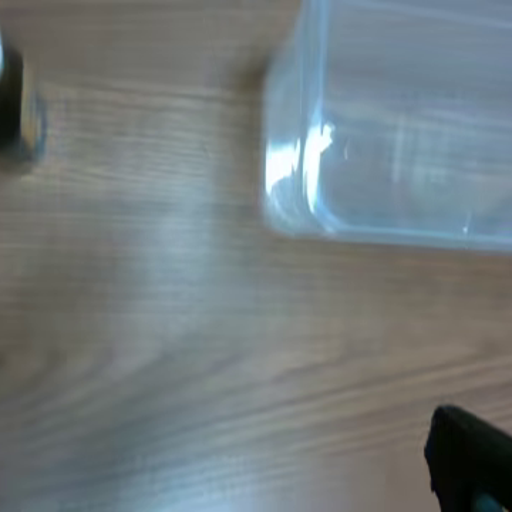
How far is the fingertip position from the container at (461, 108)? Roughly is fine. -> ~32 cm
